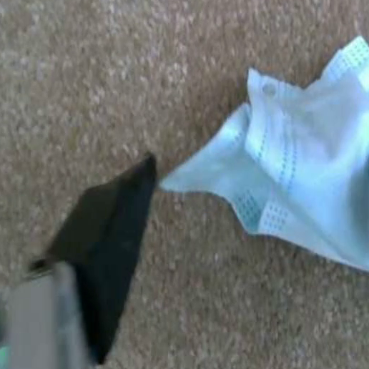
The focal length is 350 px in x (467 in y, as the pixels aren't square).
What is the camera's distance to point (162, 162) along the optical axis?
149mm

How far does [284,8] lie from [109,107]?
3.32 inches

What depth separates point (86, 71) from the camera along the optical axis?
0.154 meters

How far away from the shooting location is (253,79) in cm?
14.3

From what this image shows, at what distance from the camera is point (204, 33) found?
153mm

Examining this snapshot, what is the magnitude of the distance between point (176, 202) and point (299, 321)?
64mm

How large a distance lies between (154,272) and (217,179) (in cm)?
3.9

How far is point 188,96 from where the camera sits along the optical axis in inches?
5.93

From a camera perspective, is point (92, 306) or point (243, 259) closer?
point (92, 306)

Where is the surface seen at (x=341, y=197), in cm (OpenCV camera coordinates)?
(5.8, 0.4, 12.2)

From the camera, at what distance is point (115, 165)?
150 mm

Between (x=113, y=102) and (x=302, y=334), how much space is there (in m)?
0.108

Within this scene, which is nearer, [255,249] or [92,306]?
[92,306]

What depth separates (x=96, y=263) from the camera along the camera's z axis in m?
0.086

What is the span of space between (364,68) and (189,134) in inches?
3.08

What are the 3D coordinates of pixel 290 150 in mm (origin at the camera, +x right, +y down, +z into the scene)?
(39, -9, 121)

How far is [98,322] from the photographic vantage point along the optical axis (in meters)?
0.087

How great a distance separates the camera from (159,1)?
15.5 centimetres

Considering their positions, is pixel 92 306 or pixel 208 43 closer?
pixel 92 306

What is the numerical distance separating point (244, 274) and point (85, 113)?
84 millimetres

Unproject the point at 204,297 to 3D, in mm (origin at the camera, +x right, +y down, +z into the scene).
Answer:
(9, 35, 143)
